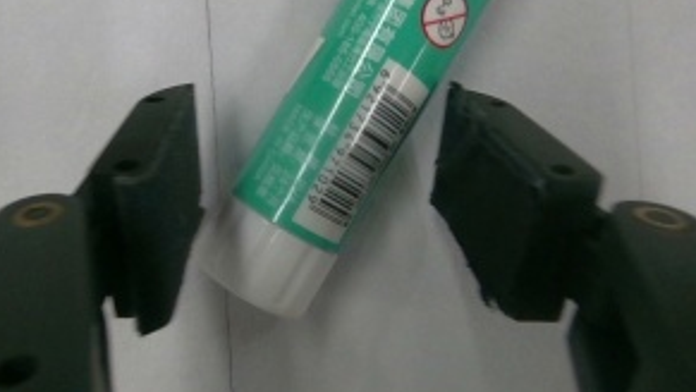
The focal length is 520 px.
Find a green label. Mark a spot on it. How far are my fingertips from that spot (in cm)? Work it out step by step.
Where the fingertips would meet: at (307, 154), depth ≈ 10.8 cm
Green label: at (398, 27), depth ≈ 8.9 cm
Ahead = object depth - fingertip depth = 8.9 - 10.8 = -1.9 cm
Right of the fingertips ≈ 1.5 cm
Down from the fingertips ≈ -2.1 cm
Straight-line distance = sqrt(ahead^2 + right^2 + down^2) = sqrt((-1.9)^2 + 1.5^2 + (-2.1)^2) = 3.2 cm
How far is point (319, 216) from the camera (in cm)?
9.1
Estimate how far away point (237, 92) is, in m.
0.12
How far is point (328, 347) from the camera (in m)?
0.12
